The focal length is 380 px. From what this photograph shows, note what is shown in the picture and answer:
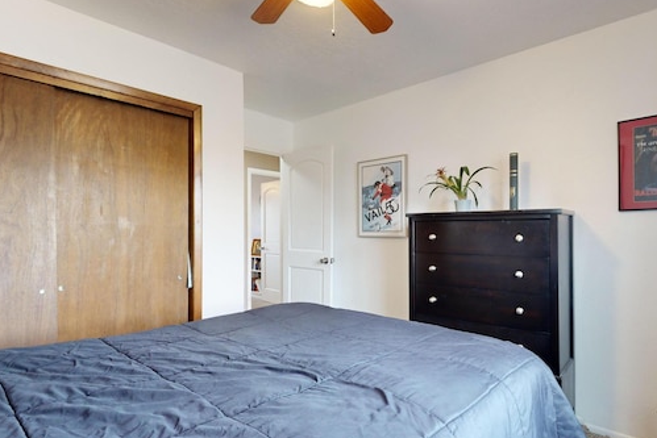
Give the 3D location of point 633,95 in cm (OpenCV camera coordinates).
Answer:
(183, -74, 212)

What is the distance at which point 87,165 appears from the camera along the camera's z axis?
98.9 inches

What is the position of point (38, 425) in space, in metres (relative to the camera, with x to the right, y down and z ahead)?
(-0.62, 0.45, 0.87)

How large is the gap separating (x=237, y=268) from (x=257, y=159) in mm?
2998

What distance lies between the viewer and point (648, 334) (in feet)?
6.64

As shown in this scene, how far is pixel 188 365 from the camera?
1.26 metres

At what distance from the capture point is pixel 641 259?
206 cm

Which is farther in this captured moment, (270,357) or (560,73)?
(560,73)

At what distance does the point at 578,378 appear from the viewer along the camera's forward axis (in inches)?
90.0

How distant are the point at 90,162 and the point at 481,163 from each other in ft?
8.74

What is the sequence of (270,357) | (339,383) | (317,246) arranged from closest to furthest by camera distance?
(339,383) → (270,357) → (317,246)

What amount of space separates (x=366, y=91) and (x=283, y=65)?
84 centimetres

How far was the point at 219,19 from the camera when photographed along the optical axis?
2.43 m

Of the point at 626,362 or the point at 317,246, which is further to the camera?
the point at 317,246

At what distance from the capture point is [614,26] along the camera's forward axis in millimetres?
2208

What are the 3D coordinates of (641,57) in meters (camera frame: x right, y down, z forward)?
(1.86, -0.96, 2.10)

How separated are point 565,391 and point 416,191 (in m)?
1.83

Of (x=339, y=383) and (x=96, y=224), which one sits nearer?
(x=339, y=383)

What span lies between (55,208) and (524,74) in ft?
10.3

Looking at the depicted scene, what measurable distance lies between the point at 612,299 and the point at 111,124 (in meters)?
3.37

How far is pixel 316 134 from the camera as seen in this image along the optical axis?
4.18m

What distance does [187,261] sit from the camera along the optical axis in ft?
9.53

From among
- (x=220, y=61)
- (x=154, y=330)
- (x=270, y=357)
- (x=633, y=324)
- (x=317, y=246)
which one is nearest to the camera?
(x=270, y=357)
